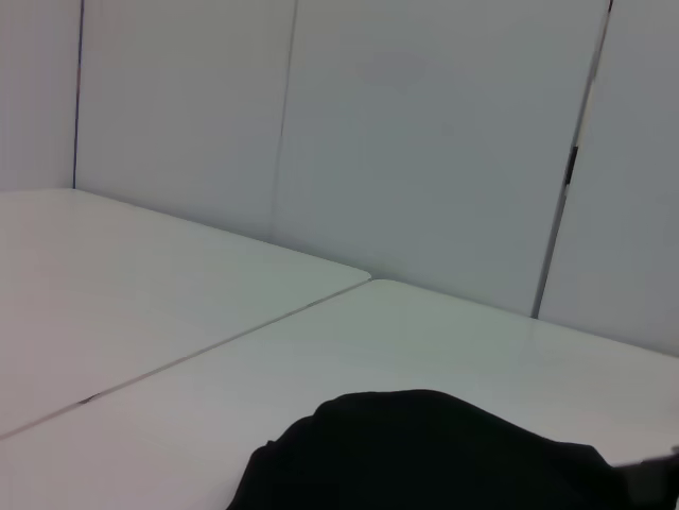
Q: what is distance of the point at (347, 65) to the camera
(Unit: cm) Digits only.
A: 84.7
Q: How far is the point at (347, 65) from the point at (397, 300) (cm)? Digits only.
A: 31.9
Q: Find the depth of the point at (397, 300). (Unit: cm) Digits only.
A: 75.9
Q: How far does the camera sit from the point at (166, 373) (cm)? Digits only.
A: 49.5
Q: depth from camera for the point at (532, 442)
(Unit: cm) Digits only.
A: 41.5
